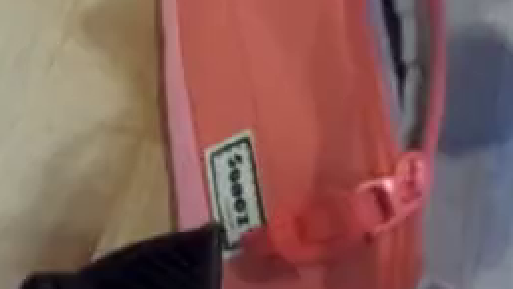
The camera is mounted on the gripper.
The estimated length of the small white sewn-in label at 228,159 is three centimetres.
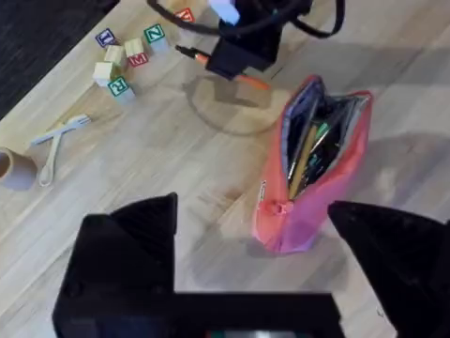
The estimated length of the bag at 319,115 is twenty-two centimetres.
